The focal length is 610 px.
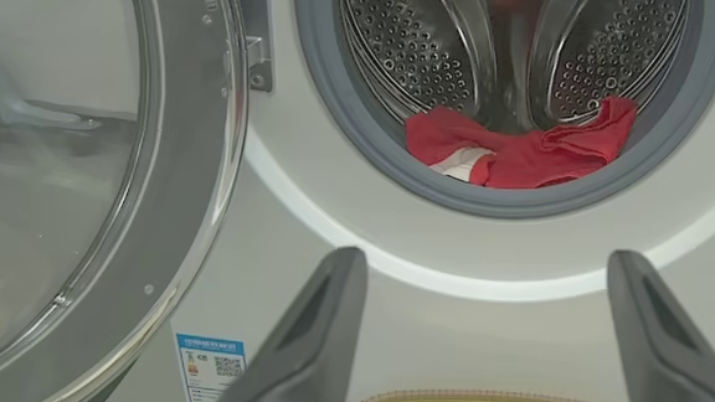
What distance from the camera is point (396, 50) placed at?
69.9 cm

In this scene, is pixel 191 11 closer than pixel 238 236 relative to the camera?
Yes

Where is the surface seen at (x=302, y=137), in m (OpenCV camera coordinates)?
(-0.042, -0.051, 0.516)

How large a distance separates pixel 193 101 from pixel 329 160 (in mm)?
178

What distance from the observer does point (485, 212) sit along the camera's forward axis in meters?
0.509

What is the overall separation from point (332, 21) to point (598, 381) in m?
0.401

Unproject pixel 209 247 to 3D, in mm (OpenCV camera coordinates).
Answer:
(-73, 24, 335)

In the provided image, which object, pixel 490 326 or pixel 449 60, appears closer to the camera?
pixel 490 326

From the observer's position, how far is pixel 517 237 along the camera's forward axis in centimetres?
51.4

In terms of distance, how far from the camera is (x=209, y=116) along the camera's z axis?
0.348 m

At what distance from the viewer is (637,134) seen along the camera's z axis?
0.466m

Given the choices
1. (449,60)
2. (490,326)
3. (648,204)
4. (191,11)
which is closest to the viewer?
(191,11)

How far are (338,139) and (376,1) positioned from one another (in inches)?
11.10

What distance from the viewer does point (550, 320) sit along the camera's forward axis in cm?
52.4

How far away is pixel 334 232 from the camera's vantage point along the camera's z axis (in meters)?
0.538

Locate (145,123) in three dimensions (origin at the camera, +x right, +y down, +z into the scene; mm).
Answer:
(-116, -43, 378)

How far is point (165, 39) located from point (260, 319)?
30.6 centimetres

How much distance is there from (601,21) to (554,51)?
0.069m

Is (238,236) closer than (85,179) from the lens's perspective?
No

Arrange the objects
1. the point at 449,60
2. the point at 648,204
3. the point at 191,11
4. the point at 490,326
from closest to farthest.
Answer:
1. the point at 191,11
2. the point at 648,204
3. the point at 490,326
4. the point at 449,60

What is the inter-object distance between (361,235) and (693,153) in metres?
0.287

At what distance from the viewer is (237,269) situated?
567 millimetres

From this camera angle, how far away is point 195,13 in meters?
0.326
